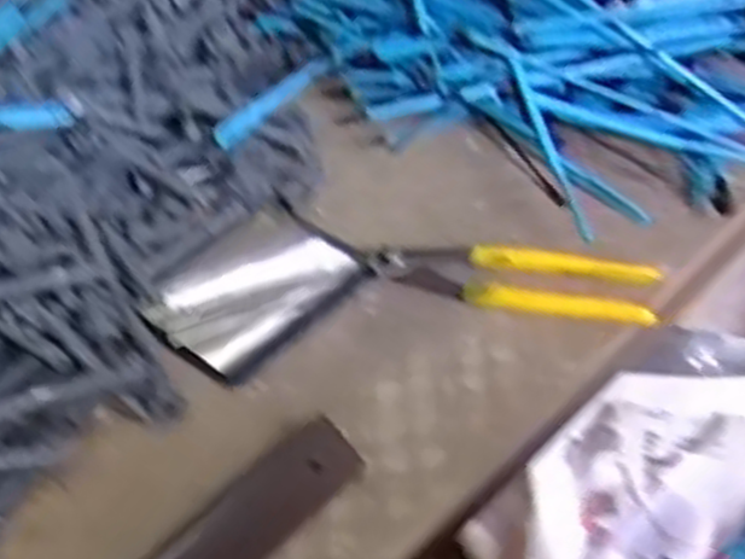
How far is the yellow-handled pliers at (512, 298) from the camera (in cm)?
57.8
